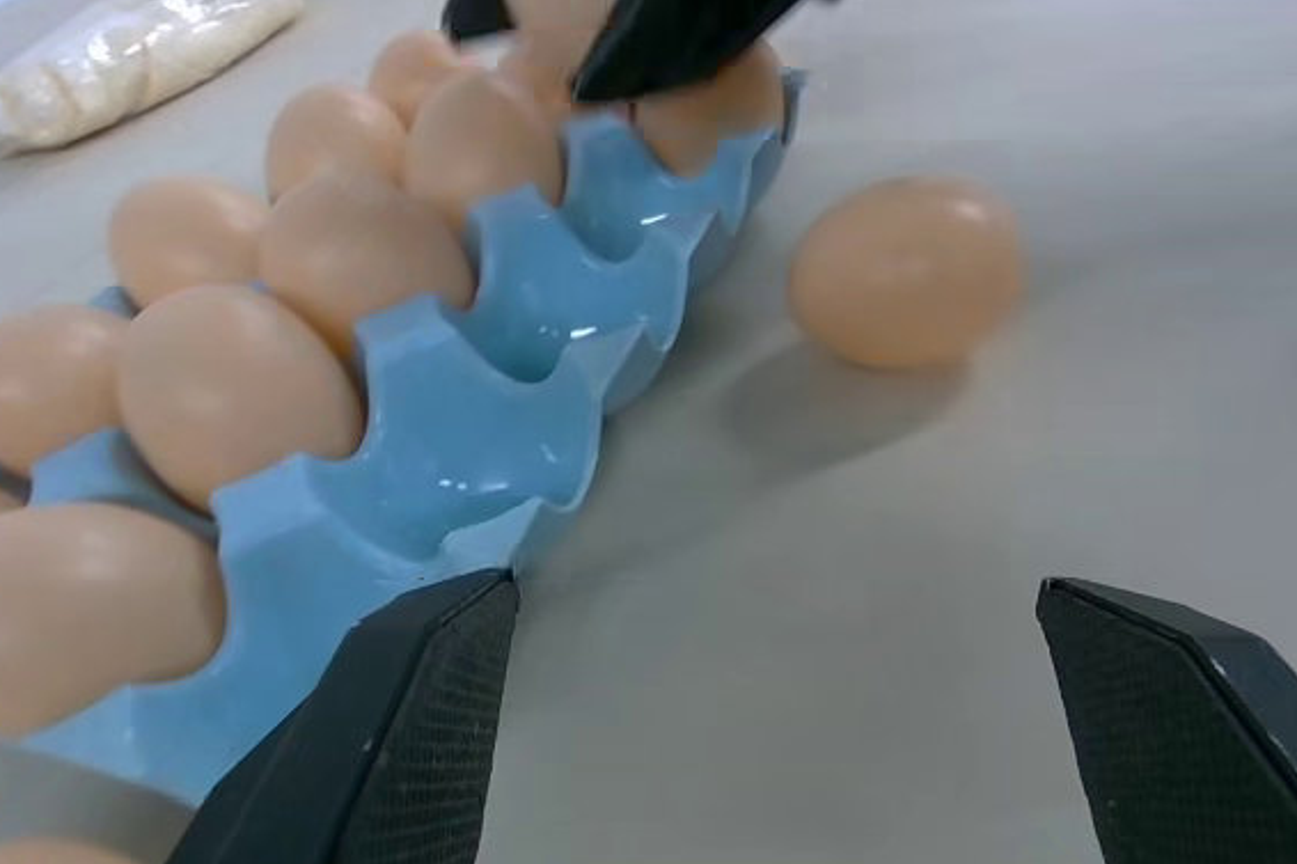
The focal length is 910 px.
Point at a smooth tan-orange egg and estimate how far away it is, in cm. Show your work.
Location: (908, 273)
Opposite edges: (791, 273), (1023, 273)
Size in the image = 1023 - 791 = 232 px
Actual size ≈ 4.7 cm
Distance = focal length · actual size / size in the image = 910 · 4.7 / 232 = 18.4 cm
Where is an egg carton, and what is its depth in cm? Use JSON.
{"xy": [491, 395], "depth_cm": 17.9}
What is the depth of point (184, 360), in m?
0.159
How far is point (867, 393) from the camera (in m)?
0.200
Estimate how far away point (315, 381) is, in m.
0.166
